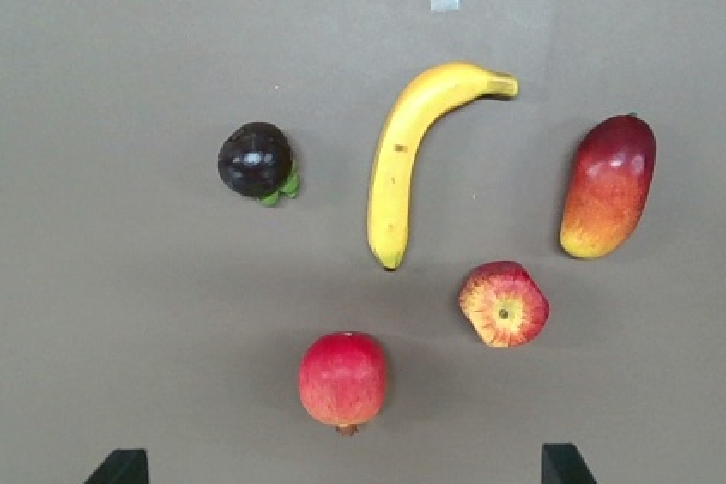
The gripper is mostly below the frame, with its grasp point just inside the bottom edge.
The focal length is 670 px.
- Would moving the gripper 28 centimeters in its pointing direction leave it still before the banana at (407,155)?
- Yes
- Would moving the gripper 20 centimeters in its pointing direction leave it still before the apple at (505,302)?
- Yes
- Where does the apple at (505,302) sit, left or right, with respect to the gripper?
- Right
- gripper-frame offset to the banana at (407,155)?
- 0.9 inches to the right, 2.9 inches up, 15.1 inches forward
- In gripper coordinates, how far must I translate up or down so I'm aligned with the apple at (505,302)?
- 1.7 inches down
